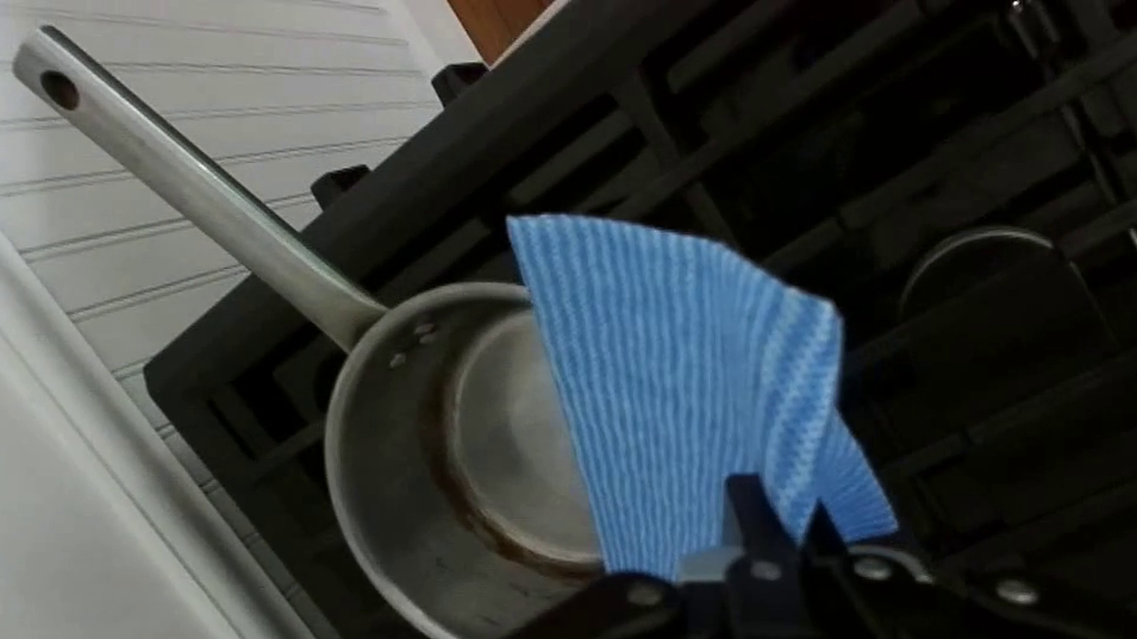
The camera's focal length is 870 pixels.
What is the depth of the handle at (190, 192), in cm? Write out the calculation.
Real size ≈ 2.3 cm
Edge pixels: (176, 210), (216, 163)
Size in the image = √((216 − 176)² + (210 − 163)²) = 62 px
Depth = focal length × real size / size in the image = 870 × 2.3 / 62 = 32.3 cm
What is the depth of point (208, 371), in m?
0.45
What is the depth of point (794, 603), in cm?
11.8
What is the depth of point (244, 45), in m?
0.84
